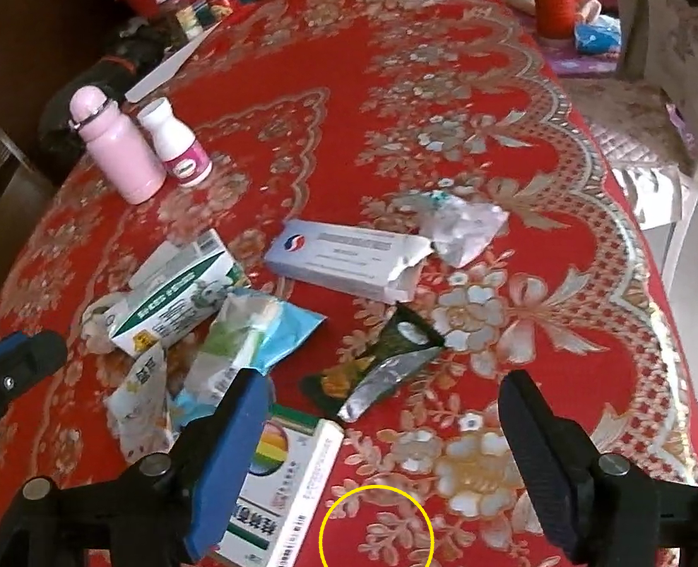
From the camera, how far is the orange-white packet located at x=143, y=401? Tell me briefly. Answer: Around 299 mm.
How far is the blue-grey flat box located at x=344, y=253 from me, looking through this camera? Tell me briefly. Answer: Close to 319 mm.
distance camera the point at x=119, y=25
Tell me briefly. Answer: Estimated at 1203 mm.
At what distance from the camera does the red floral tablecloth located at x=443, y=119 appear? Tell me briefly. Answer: The camera is 417 mm from the red floral tablecloth located at x=443, y=119.
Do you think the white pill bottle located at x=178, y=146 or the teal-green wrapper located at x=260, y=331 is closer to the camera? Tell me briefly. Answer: The teal-green wrapper, by the look of it.
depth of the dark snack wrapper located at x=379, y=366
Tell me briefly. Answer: The dark snack wrapper located at x=379, y=366 sits about 240 mm away.
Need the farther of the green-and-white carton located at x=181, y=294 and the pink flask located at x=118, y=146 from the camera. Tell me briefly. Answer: Looks like the pink flask.
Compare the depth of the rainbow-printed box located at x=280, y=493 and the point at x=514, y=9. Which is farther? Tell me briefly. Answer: The point at x=514, y=9, it's more distant.
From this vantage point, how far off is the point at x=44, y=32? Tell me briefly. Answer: Estimated at 992 mm.
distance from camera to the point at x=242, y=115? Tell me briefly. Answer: Approximately 571 mm.
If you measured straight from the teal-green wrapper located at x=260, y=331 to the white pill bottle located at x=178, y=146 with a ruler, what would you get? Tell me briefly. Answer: Just about 300 mm.
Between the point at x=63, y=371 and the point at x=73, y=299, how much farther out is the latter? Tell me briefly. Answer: Depth difference is 69 mm.
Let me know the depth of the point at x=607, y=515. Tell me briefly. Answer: Maybe 60 mm.
